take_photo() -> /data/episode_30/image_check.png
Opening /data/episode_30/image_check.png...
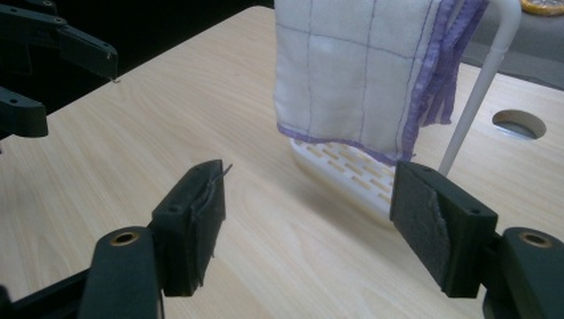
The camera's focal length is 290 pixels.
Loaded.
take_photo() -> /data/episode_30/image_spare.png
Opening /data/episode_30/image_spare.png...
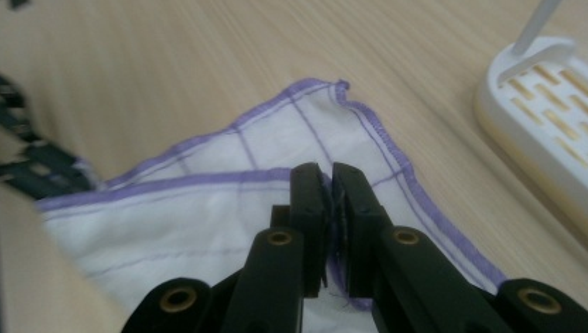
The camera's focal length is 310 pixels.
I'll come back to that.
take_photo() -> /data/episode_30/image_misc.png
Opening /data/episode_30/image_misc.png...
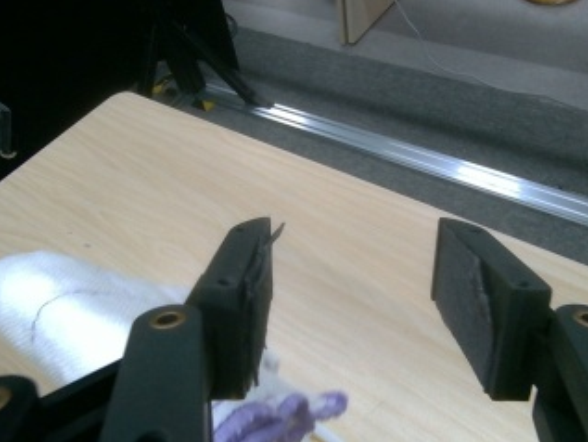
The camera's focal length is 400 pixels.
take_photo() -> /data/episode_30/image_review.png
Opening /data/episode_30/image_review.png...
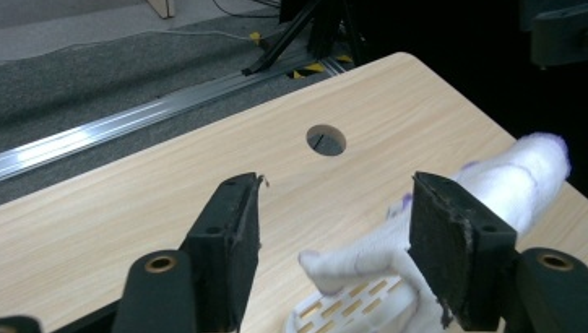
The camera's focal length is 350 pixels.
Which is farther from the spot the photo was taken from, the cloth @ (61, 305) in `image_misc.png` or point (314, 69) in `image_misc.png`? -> Point (314, 69) in `image_misc.png`.
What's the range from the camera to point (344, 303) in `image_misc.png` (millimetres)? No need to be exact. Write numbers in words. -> Three hundred forty-two millimetres.
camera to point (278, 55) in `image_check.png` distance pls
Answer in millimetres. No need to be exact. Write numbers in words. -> Two hundred twenty-seven millimetres.
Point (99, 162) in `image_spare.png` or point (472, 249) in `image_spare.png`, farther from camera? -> Point (99, 162) in `image_spare.png`.
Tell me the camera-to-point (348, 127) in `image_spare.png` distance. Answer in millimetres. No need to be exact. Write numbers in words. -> Two hundred three millimetres.
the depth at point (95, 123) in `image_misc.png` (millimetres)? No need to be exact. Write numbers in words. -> Five hundred fifty-seven millimetres.
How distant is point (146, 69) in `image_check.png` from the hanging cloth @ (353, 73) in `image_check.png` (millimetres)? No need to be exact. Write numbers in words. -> Four hundred fifty-four millimetres.
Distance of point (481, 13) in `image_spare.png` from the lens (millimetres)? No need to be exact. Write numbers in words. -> Two hundred twenty-five millimetres.
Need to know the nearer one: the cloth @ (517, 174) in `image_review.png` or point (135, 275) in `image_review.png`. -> Point (135, 275) in `image_review.png`.
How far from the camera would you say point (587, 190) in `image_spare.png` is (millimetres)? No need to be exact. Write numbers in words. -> One hundred forty-four millimetres.
